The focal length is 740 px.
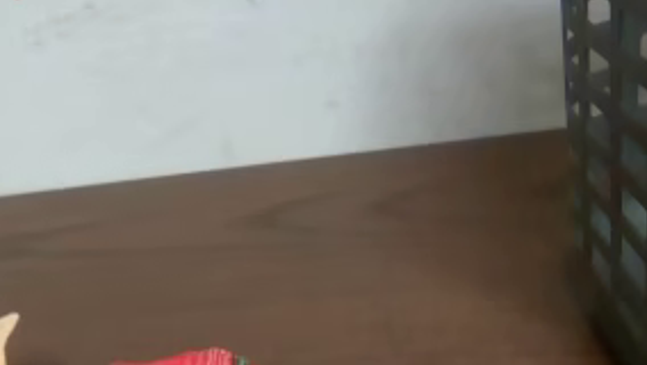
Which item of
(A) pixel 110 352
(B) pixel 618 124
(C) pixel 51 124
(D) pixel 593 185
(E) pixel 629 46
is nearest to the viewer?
(E) pixel 629 46

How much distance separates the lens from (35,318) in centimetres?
45.1

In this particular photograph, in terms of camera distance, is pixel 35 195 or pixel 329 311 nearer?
pixel 329 311

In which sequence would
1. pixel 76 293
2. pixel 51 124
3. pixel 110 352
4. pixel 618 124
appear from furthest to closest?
pixel 51 124 → pixel 76 293 → pixel 110 352 → pixel 618 124

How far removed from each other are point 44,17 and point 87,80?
0.059m

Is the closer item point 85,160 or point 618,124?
point 618,124

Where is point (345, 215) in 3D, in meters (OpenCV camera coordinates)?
(0.013, 0.025, 0.542)

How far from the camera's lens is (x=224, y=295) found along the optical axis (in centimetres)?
45.9

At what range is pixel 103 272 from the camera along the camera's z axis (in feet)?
1.627

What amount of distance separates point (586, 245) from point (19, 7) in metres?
0.444

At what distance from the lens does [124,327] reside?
0.435 m

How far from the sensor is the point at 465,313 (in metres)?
0.421

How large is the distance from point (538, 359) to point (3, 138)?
18.37 inches

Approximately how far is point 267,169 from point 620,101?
1.178ft

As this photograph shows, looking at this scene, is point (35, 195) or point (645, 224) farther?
point (35, 195)

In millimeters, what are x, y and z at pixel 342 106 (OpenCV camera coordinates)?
(13, -61, 624)

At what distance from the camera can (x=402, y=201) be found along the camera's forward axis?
0.551 meters

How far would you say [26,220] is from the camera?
58.5 cm

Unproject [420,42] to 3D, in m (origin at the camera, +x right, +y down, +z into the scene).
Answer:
(0.071, -0.106, 0.605)

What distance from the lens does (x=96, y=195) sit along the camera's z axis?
2.034 ft

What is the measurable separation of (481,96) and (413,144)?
64mm

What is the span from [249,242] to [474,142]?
0.223m

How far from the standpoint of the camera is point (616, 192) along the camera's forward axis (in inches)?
12.94
